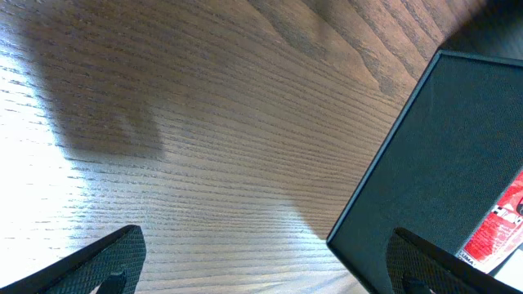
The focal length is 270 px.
The TCP must translate sideways to align with the red packet, by 5.8 inches right.
The along-axis distance from the fingertips to the red packet works out to 2.0 inches.
